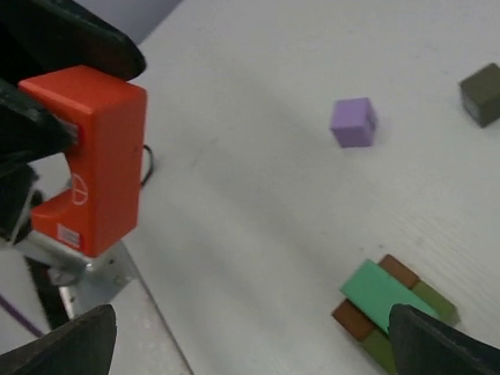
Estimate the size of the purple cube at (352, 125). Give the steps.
Real span ≈ 4.1 cm
Opposite edges: (351, 98), (354, 146)
Span in the image = √((354 − 351)² + (146 − 98)²) = 48 px
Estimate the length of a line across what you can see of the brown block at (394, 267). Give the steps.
Real span ≈ 2.9 cm
Opposite edges: (382, 258), (415, 284)
Span in the image = √((415 − 382)² + (284 − 258)²) = 42 px
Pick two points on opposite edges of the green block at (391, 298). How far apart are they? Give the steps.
Real span ≈ 3.0 cm
Opposite edges: (373, 320), (403, 286)
Span in the image = √((403 − 373)² + (320 − 286)²) = 45 px
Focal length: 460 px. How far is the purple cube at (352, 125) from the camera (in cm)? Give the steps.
Depth = focal length × real span ÷ span in the image = 460 × 4.1 ÷ 48 = 39.3 cm
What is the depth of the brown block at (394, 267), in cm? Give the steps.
Depth = focal length × real span ÷ span in the image = 460 × 2.9 ÷ 42 = 31.8 cm
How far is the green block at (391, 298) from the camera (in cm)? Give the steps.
Depth = focal length × real span ÷ span in the image = 460 × 3.0 ÷ 45 = 30.7 cm
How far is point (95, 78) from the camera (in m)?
0.157
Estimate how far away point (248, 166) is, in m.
0.455
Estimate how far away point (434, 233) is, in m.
0.339
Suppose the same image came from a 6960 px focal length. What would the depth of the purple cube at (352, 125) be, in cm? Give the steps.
Depth = focal length × real span ÷ span in the image = 6960 × 4.1 ÷ 48 = 594.5 cm
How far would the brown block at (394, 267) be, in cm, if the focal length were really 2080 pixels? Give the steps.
Depth = focal length × real span ÷ span in the image = 2080 × 2.9 ÷ 42 = 143.6 cm
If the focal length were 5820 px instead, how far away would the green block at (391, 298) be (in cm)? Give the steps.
Depth = focal length × real span ÷ span in the image = 5820 × 3.0 ÷ 45 = 388.0 cm
